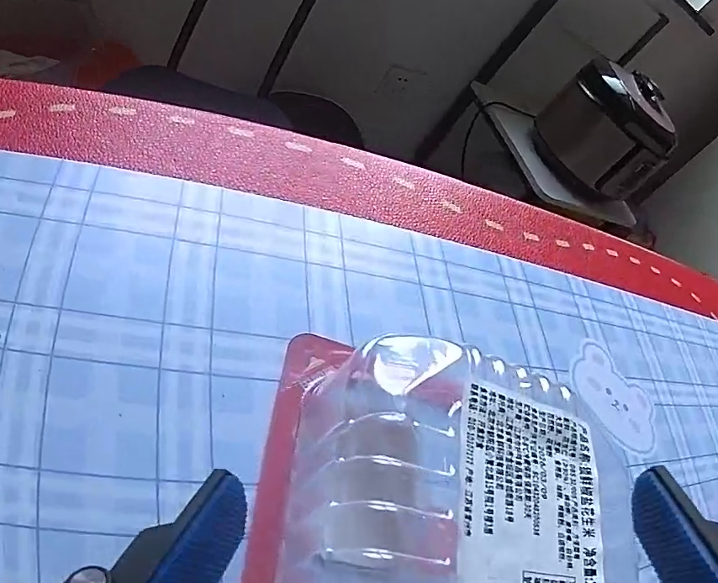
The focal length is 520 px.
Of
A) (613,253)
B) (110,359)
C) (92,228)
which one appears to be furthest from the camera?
(613,253)

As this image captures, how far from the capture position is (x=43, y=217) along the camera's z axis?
6.18 inches

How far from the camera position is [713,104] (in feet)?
4.457

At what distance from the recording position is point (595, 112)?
938 millimetres

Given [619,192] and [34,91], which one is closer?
[34,91]

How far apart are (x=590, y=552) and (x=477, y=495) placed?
4.1cm

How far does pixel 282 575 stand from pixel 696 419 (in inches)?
10.59

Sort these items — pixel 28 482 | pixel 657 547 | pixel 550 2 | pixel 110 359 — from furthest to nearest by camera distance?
pixel 550 2 > pixel 110 359 > pixel 28 482 > pixel 657 547

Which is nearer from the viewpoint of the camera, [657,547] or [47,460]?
[657,547]

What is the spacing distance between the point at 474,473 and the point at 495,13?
3.834 feet

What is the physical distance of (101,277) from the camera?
15.7 centimetres

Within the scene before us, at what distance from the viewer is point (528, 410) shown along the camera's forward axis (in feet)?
0.454

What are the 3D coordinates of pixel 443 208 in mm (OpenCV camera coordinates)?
(42, -42, 259)

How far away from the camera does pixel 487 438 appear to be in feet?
0.416

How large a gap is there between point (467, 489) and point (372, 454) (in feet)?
0.080

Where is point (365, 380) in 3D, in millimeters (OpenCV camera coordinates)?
(1, 23, 131)

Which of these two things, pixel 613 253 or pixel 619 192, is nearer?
pixel 613 253

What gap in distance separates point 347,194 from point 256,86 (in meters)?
0.971

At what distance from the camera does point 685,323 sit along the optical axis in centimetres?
32.2

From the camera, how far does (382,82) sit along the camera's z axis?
116.0cm

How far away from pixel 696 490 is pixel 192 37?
107.3 cm

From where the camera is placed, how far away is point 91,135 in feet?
0.610

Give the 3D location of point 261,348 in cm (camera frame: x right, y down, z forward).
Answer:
(-3.2, 1.8, 16.9)
